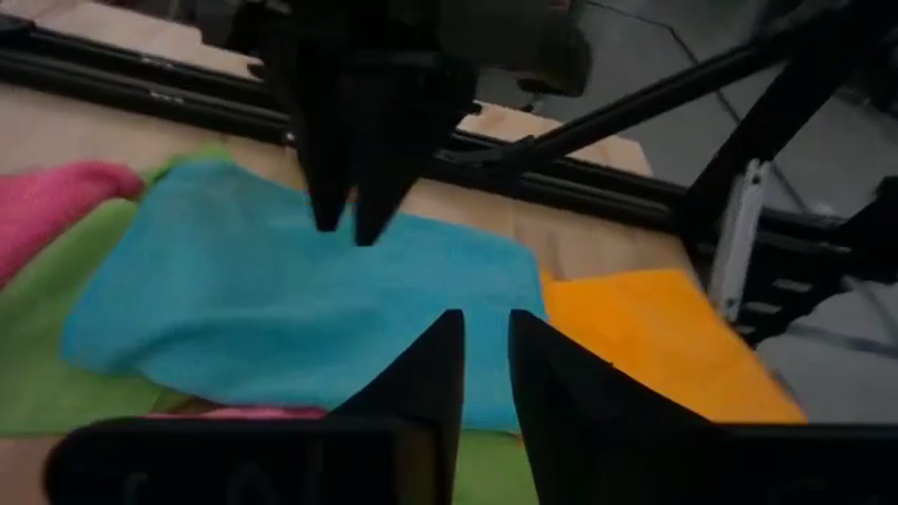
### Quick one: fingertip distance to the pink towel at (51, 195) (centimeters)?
32.1 centimeters.

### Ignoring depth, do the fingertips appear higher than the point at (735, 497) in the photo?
Yes.

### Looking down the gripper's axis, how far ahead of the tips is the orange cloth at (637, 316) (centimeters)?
24.3 centimeters.

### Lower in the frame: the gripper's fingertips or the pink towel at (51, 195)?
The gripper's fingertips.

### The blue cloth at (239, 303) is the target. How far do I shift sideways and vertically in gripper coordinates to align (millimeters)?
Left 137 millimeters, then down 62 millimeters.

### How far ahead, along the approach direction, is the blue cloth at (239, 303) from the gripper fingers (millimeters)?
145 millimeters.

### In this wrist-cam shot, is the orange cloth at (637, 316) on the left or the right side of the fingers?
Right.

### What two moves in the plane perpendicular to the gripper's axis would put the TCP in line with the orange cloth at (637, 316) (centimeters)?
Right 14.4 centimeters, then down 12.1 centimeters.

